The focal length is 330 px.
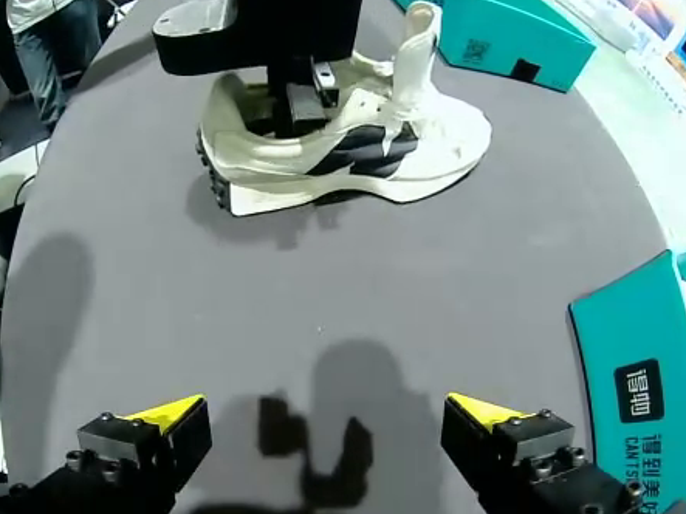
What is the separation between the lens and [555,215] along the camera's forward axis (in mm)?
339

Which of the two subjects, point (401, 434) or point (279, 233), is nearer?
point (401, 434)

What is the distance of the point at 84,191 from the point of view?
28.1cm

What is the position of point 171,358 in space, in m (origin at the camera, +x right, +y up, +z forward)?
(-0.136, -0.079, 0.226)

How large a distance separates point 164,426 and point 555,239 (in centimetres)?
39.4

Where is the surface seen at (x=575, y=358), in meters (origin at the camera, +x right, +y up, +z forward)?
(0.242, -0.098, 0.264)

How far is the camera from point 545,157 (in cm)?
38.5

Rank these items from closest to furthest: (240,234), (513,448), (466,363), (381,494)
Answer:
1. (513,448)
2. (381,494)
3. (466,363)
4. (240,234)

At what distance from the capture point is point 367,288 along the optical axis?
0.27 meters

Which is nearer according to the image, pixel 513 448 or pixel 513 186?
pixel 513 448

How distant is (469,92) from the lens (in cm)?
42.2

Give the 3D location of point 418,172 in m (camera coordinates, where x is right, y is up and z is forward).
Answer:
(0.070, 0.079, 0.293)

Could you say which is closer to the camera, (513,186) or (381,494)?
(381,494)

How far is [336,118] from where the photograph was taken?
23.0 centimetres

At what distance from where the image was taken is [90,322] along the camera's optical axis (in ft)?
0.74

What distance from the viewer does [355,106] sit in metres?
0.23

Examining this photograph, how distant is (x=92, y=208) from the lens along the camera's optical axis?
10.77 inches

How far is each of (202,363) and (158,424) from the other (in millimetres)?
174

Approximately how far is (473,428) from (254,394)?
184 millimetres

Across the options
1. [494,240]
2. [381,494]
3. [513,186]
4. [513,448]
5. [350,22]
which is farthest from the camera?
[513,186]

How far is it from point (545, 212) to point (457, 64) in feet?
0.93

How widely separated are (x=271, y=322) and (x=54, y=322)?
22.0cm

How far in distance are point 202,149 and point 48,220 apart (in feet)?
0.73
